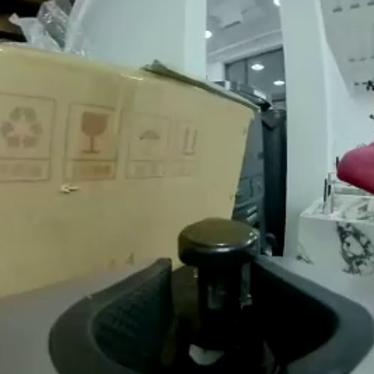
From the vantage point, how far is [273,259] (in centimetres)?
8.9

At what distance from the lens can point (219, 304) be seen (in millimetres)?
91

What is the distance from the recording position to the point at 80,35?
0.290 m

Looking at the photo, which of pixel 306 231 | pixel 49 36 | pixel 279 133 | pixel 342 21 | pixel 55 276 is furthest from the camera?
pixel 342 21

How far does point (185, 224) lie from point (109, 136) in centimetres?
16.7

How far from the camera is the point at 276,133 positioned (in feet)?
4.209

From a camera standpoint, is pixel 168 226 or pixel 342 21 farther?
pixel 342 21

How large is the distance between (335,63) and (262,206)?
12.355 feet

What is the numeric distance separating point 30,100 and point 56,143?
4.1cm

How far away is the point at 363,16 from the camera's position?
1650mm

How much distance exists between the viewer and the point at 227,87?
80.1 centimetres

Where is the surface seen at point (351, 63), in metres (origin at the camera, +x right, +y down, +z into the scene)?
(3.214, -2.377, 2.962)

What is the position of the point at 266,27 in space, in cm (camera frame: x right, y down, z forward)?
(169.5, -348.6, 359.5)

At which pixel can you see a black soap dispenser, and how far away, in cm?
[218,275], 8.9 cm

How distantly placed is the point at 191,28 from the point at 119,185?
57.3 centimetres

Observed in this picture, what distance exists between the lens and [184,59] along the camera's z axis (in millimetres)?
530

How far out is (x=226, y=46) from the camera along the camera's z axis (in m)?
4.608

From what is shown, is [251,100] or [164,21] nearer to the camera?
[164,21]
